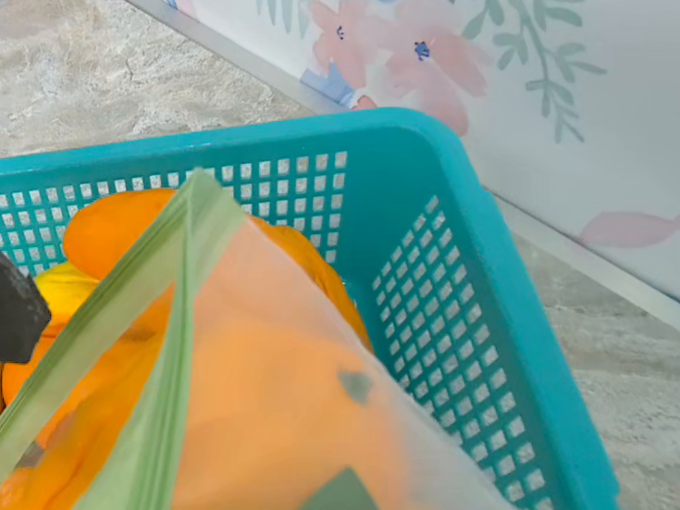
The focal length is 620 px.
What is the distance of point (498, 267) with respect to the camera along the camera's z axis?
327 millimetres

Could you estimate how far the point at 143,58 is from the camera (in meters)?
0.55

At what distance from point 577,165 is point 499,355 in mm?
197

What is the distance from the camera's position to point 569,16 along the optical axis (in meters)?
0.43

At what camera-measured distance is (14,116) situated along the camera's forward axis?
495 mm

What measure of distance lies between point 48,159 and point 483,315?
0.787 ft

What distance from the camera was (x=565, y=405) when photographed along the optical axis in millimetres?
295

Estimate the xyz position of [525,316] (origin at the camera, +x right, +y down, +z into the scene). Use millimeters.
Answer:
(73, 26, 316)

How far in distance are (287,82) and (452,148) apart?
0.23 meters

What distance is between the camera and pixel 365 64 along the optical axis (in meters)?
0.53

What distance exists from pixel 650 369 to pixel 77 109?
1.416 ft

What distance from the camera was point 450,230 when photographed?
14.06 inches

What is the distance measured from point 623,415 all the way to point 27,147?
438 mm

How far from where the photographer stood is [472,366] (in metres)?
0.34

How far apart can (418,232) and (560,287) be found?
122mm

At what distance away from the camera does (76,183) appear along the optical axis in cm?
34.5

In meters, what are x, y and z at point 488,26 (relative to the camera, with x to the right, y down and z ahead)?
(0.082, -0.133, 0.457)

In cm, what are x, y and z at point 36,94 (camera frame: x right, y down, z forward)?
(-26.5, -13.7, 51.1)
